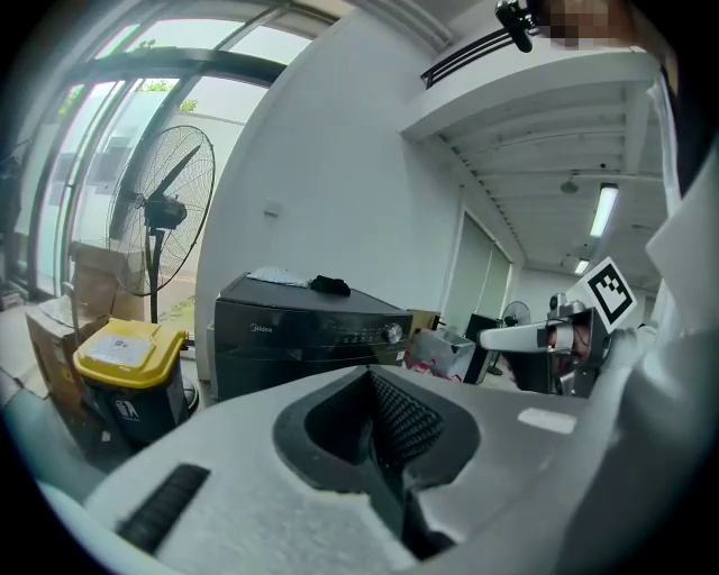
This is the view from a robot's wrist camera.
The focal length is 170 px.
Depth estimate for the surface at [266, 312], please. Roughly 33.2 centimeters.
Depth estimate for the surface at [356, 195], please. Roughly 121.3 centimeters.
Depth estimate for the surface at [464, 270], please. Roughly 243.4 centimeters.
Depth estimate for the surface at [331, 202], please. Roughly 112.9 centimeters.
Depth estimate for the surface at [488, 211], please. Roughly 228.0 centimeters.
